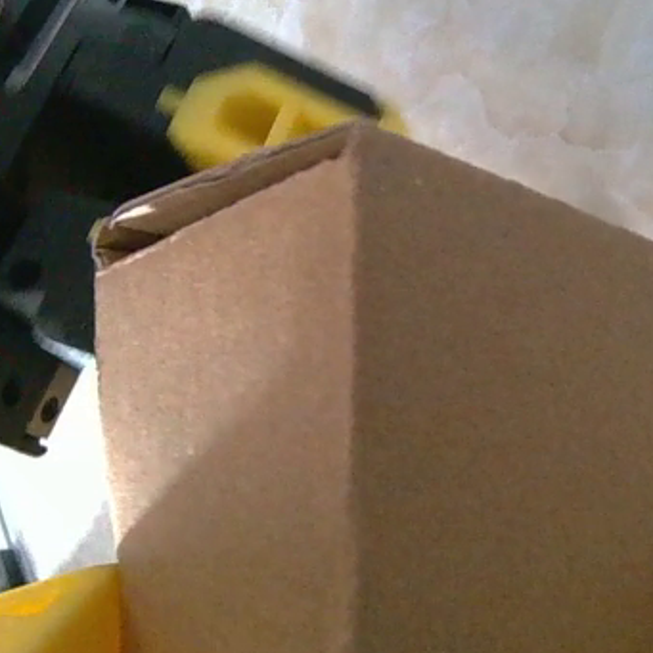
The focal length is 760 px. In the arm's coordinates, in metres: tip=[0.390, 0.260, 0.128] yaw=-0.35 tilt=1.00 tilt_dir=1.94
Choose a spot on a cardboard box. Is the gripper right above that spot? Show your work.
Cardboard box: at (489, 508)
Going straight down, the gripper lands at: (436, 606)
Gap right in the picture ~ 0.021 m
Gap up in the picture ~ 0.012 m
Picture right, in the arm's axes = (cos(yaw), sin(yaw)) = (cos(-0.35), sin(-0.35)) = (0.939, -0.343)
Picture up, in the arm's axes = (-sin(yaw), cos(yaw)) = (0.343, 0.939)
Move = gap right * picture right + gap up * picture up = 0.021 * (0.939, -0.343) + 0.012 * (0.343, 0.939) = (0.024, 0.004) m
Target = tip + move = (0.390, 0.260) + (0.024, 0.004) = (0.414, 0.264) m
Length of the move = sqrt(0.024**2 + 0.004**2) = 0.024 m
Lined up (within 0.02 m)? 0.024 >= 0.02, so no
